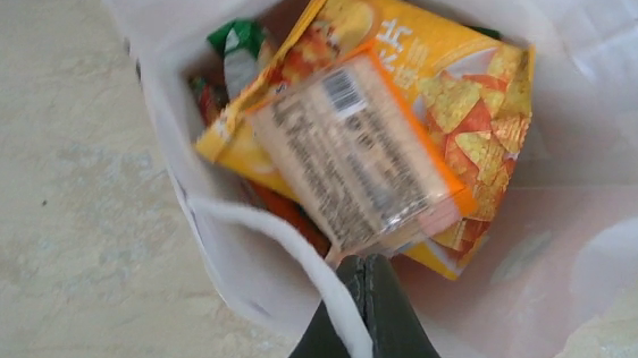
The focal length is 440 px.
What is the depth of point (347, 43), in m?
0.236
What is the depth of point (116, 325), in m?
0.351
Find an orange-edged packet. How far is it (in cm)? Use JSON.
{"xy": [344, 139], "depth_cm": 21.2}
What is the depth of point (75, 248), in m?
0.355
